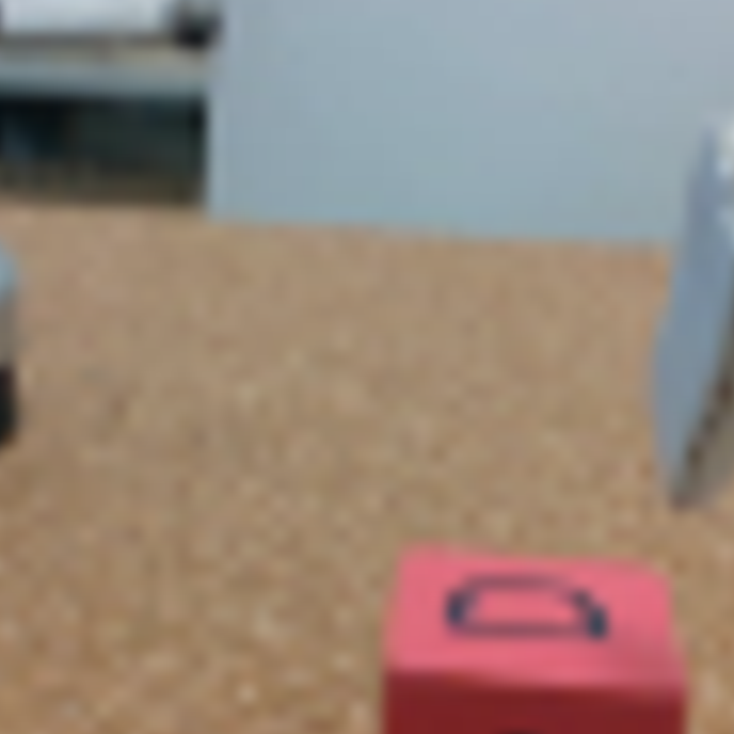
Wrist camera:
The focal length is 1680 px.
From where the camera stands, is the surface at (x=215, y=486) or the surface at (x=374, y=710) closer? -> Closer: the surface at (x=374, y=710)
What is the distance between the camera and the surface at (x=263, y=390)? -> Its depth is about 365 millimeters.
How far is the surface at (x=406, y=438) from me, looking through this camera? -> It's 343 millimeters away.
